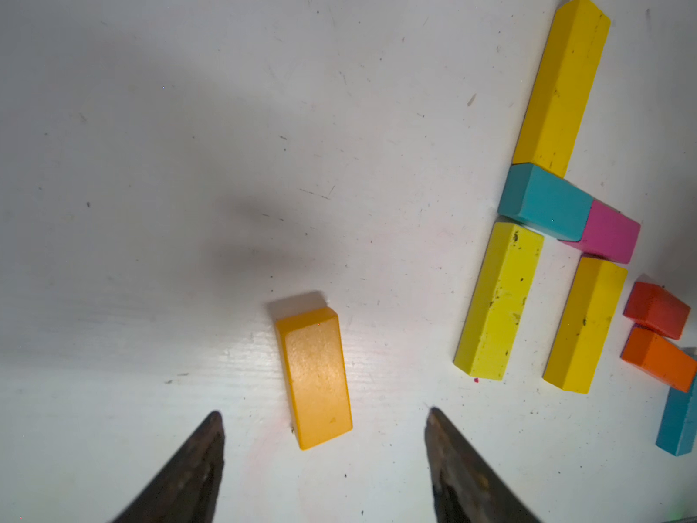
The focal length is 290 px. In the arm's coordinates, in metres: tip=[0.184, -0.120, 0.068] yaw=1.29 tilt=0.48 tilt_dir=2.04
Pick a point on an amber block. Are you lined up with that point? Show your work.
Amber block: at (315, 376)
Where the gripper would land: (288, 359)
Offset right in the picture ≈ 0.013 m
Offset up in the picture ≈ -0.011 m
Picture right, in the arm's axes = (cos(yaw), sin(yaw)) = (cos(1.29), sin(1.29)) = (0.277, 0.961)
Picture up, in the arm's axes = (-sin(yaw), cos(yaw)) = (-0.961, 0.277)
Move = offset right * picture right + offset up * picture up = 0.013 * (0.277, 0.961) + (-0.011) * (-0.961, 0.277) = (0.014, 0.009) m
Target = tip + move = (0.184, -0.120) + (0.014, 0.009) = (0.198, -0.111) m
Distance to move = sqrt(0.014^2 + 0.009^2) = 0.017 m
Lined up (within 0.02 m)? 0.017 < 0.02, so yes
